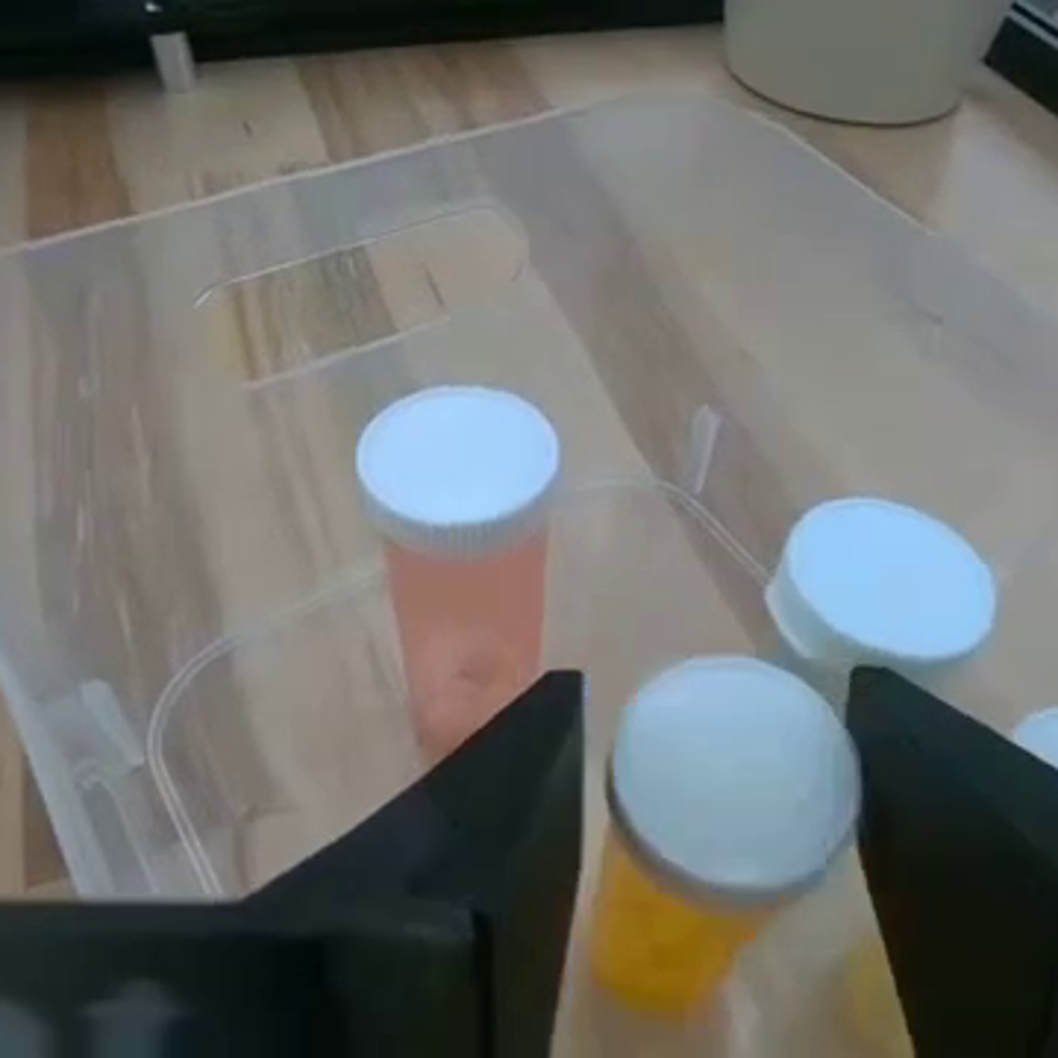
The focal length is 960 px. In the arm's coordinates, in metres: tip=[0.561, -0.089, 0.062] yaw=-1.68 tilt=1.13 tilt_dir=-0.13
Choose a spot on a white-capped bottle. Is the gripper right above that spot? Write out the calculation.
White-capped bottle: pixel (730, 824)
Going straight down, the gripper lands at: (686, 696)
Offset right in the image ≈ 0.002 m
Offset up in the image ≈ -0.020 m
Image right, in the arm's axes = (cos(yaw), sin(yaw)) = (cos(-1.68), sin(-1.68)) = (-0.109, -0.994)
Image up, in the arm's axes = (-sin(yaw), cos(yaw)) = (0.994, -0.109)
Move = offset right × image right + offset up × image up = 0.002 × (-0.109, -0.994) + (-0.020) × (0.994, -0.109) = (-0.020, 0.000) m
Target = tip + move = (0.561, -0.089) + (-0.020, 0.000) = (0.541, -0.089) m
Length of the move = √((-0.020)² + 0.000²) = 0.02000 m
Lined up (within 0.02 m)? 0.02000 ≥ 0.02, so no
